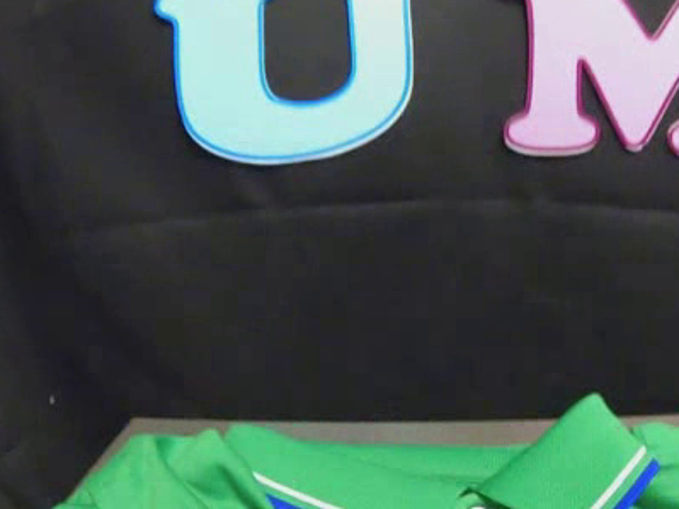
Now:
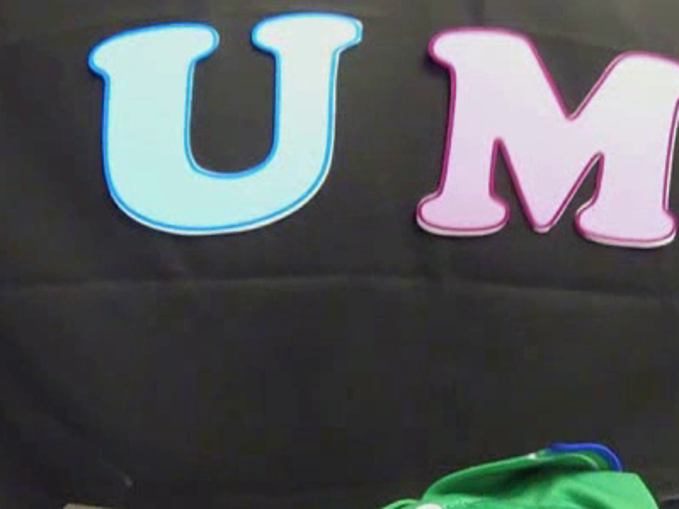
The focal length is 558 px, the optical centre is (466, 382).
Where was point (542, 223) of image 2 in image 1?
[633, 142]
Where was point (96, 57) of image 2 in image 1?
[161, 4]
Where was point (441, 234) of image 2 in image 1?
[530, 154]
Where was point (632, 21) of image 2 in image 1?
out of view
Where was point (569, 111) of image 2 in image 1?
[649, 31]
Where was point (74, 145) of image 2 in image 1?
[143, 90]
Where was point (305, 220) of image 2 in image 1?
[390, 144]
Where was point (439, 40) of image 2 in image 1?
out of view
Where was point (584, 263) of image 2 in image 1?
out of view
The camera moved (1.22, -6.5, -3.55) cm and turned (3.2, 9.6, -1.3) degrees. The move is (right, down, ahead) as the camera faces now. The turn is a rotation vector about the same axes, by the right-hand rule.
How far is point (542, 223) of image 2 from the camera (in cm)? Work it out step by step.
Same point in image 1: (633, 142)
Lens distortion: too large to triangulate
Depth ≈ 68.8 cm
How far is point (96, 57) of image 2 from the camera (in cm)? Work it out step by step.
Same point in image 1: (161, 4)
Lens distortion: too large to triangulate
Depth ≈ 42.7 cm
